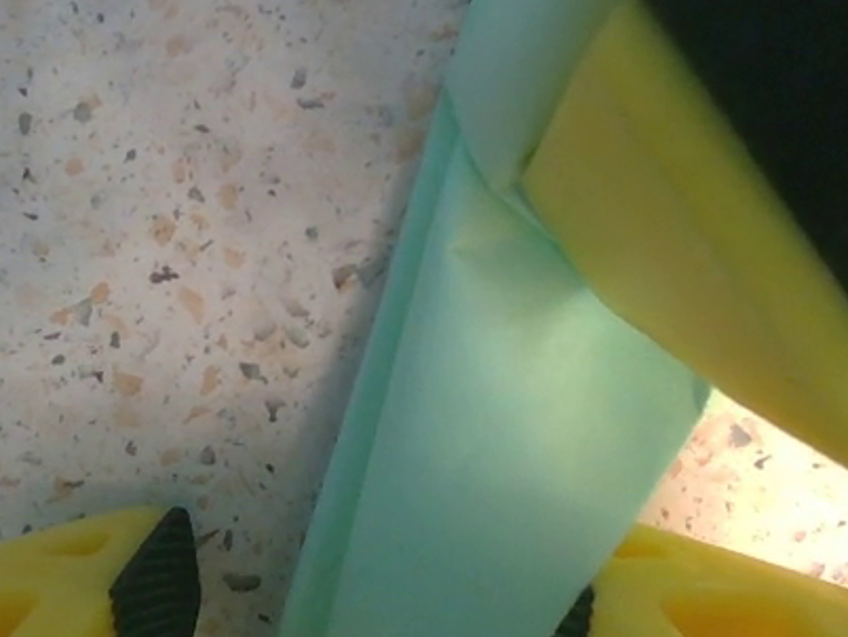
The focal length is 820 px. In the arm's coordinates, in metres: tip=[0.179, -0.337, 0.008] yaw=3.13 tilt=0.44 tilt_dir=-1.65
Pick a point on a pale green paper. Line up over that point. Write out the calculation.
Pale green paper: at (515, 420)
Going straight down, the gripper lands at: (350, 540)
Offset right in the picture ≈ 0.018 m
Offset up in the picture ≈ 0.015 m
Picture right, in the arm's axes = (cos(yaw), sin(yaw)) = (cos(3.13), sin(3.13)) = (-1.000, 0.012)
Picture up, in the arm's axes = (-sin(yaw), cos(yaw)) = (-0.012, -1.000)
Move = offset right × picture right + offset up × picture up = 0.018 × (-1.000, 0.012) + 0.015 × (-0.012, -1.000) = (-0.018, -0.015) m
New position = tip + move = (0.179, -0.337) + (-0.018, -0.015) = (0.161, -0.352) m
Distance to move = √((-0.018)² + (-0.015)²) = 0.023 m
Lined up already (within 0.02 m)? 0.023 ≥ 0.02, so no
